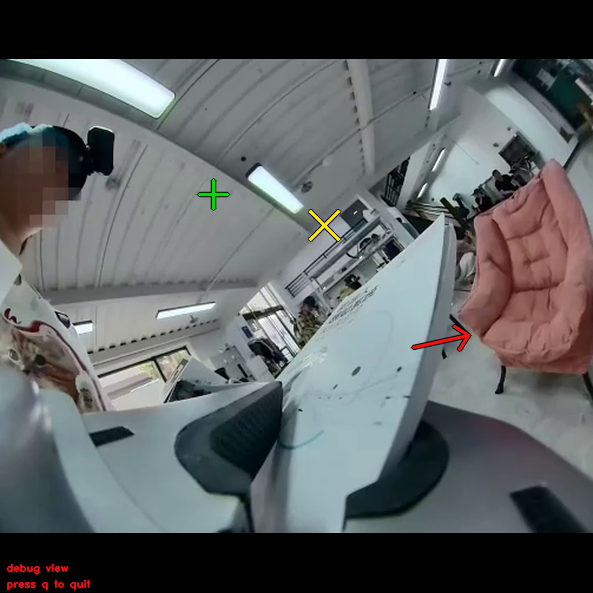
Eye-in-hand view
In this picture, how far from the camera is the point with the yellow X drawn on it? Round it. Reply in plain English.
I'd estimate 12 ft.
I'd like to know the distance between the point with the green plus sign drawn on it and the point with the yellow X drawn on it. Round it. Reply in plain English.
About 8 ft, straight-line.
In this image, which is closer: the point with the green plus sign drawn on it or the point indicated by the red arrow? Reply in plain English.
The point indicated by the red arrow is closer to the camera.
